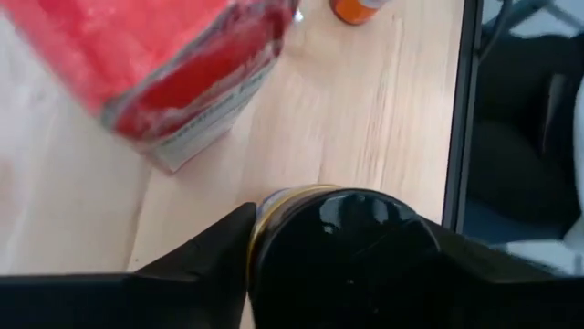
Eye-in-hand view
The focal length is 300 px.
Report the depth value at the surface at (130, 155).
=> ~149 millimeters
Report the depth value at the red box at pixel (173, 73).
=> ~49 millimeters
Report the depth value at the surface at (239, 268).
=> ~83 millimeters
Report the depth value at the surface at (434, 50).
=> ~228 millimeters
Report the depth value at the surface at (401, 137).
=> ~211 millimeters
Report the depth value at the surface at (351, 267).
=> ~71 millimeters
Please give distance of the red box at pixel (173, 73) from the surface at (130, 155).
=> ~119 millimeters
